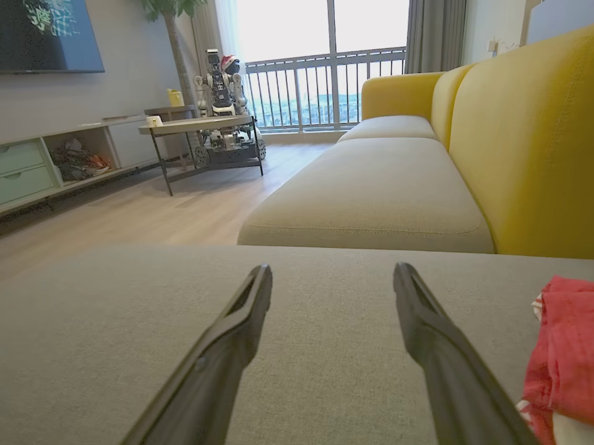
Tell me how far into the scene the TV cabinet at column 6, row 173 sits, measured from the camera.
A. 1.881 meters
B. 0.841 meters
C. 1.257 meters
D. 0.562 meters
A
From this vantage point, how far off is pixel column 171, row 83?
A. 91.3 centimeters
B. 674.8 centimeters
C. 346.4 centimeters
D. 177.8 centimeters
C
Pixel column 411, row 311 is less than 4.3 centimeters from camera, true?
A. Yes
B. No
B
